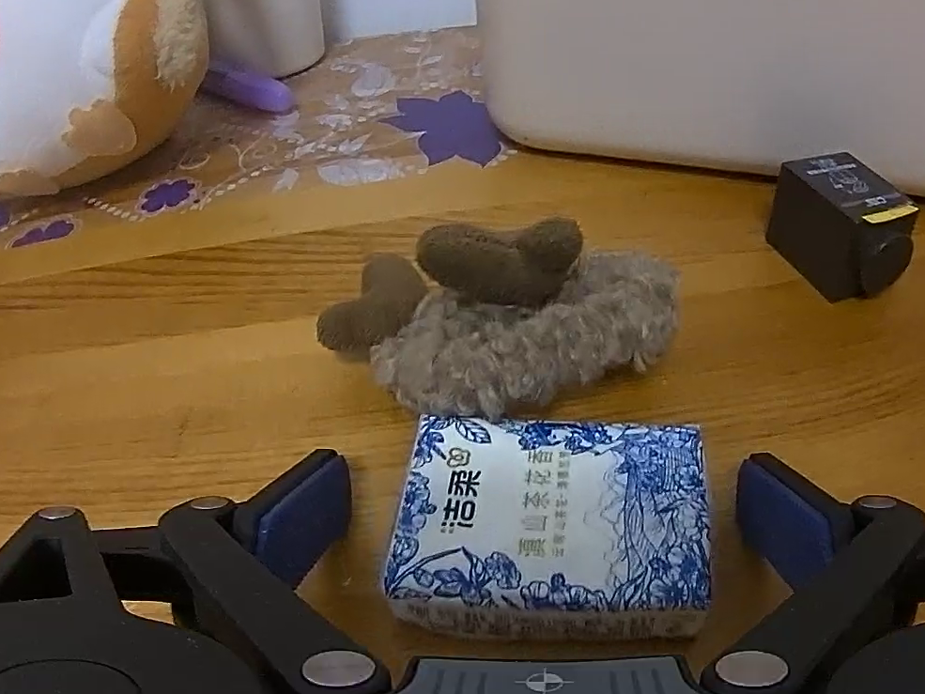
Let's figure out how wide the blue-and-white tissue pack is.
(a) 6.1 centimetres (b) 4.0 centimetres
a
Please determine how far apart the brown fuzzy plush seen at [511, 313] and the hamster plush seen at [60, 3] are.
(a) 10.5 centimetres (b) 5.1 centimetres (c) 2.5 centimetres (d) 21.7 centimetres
d
